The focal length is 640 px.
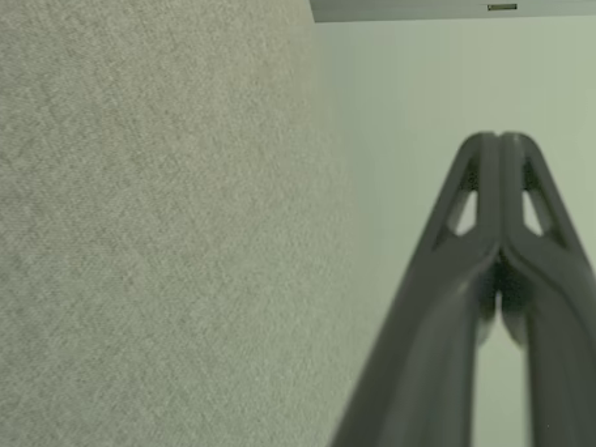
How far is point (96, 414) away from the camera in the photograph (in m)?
0.246

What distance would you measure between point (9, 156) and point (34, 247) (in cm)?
2.9

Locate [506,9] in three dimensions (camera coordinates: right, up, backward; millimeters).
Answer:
(236, 247, -691)

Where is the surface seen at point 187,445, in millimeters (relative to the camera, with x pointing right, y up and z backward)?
(-41, -88, -295)

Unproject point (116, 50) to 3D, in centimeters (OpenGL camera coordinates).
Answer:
(-6.2, 6.1, -24.1)

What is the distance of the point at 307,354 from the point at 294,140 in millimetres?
129

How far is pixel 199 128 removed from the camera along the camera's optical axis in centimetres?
29.0

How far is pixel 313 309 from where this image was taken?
42.3cm

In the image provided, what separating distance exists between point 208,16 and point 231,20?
0.023 meters

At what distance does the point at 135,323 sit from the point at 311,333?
17.5 cm

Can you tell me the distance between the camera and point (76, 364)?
9.29 inches

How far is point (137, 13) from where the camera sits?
249 millimetres

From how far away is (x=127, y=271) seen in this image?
0.836 feet

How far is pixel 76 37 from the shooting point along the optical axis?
0.223 meters

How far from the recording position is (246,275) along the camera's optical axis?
0.336 meters

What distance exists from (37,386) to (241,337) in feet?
0.400

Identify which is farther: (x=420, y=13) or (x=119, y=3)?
(x=420, y=13)

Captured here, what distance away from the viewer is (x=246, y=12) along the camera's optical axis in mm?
328

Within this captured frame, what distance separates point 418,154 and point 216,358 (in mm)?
605
